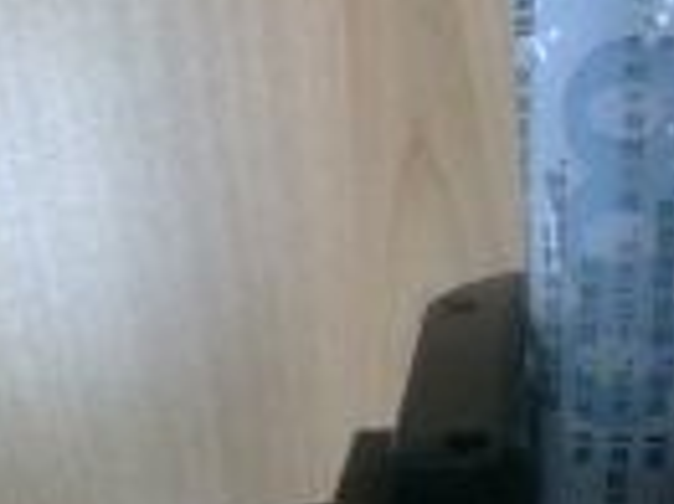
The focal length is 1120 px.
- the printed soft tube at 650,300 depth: 84 millimeters
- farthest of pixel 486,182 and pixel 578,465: Pixel 486,182
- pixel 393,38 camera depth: 219 millimeters
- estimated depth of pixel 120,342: 234 millimeters
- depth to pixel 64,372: 236 millimeters
